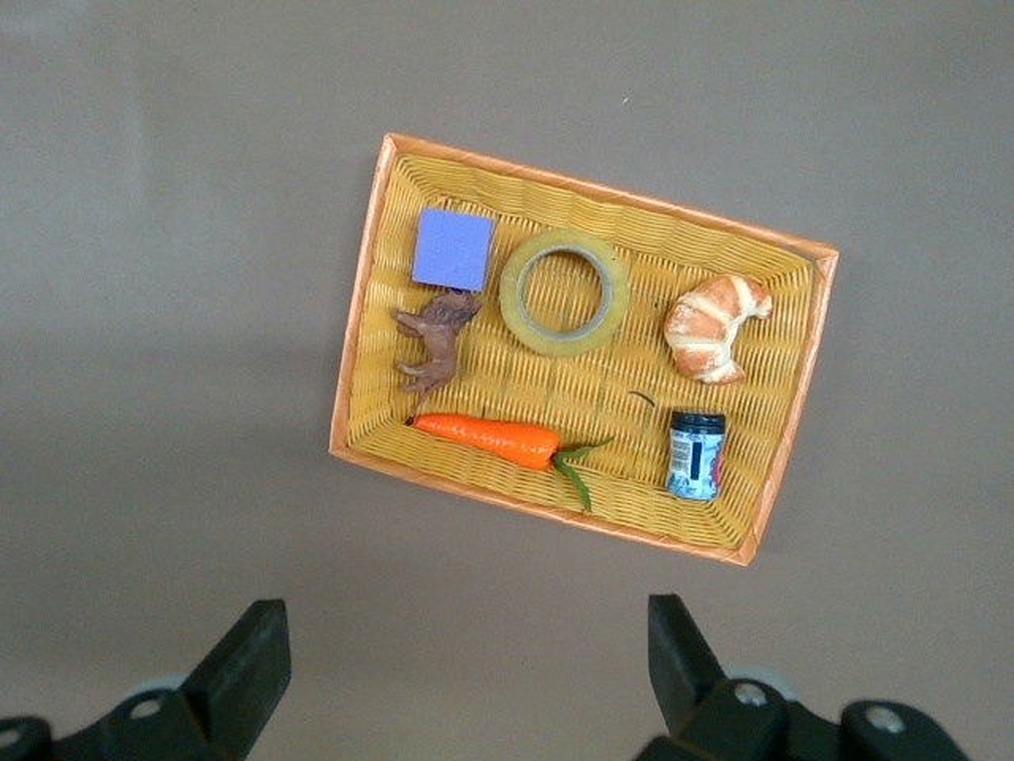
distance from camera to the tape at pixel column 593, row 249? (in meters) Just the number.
0.549
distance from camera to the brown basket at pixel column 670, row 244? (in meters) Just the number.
0.549
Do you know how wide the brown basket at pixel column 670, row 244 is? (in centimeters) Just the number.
39.9
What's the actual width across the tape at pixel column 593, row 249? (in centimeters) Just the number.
11.5
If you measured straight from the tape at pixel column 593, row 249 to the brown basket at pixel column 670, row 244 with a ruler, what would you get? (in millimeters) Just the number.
70
